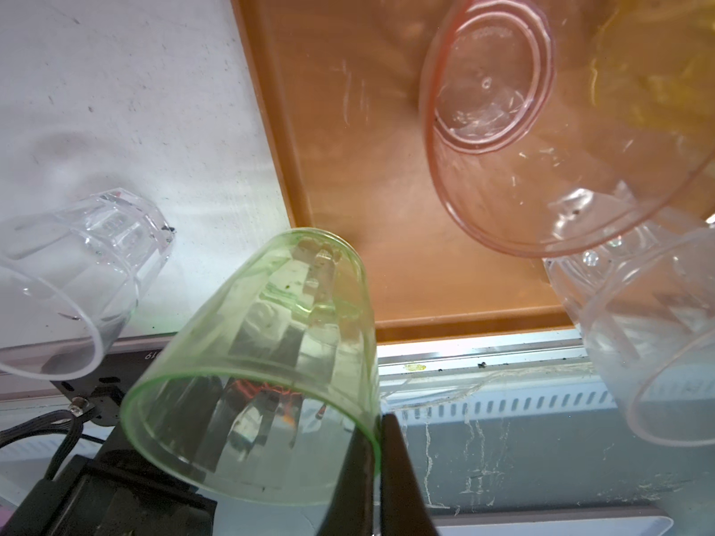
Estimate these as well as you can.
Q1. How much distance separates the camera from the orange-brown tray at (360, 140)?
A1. 14.6 centimeters

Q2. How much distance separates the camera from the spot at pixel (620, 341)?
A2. 11.3 centimeters

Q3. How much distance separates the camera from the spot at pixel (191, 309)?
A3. 21.1 centimeters

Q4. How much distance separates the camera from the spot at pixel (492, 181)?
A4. 15.4 centimeters

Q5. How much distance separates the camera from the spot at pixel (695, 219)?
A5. 15.8 centimeters

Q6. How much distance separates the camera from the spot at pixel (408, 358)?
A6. 23.0 centimeters

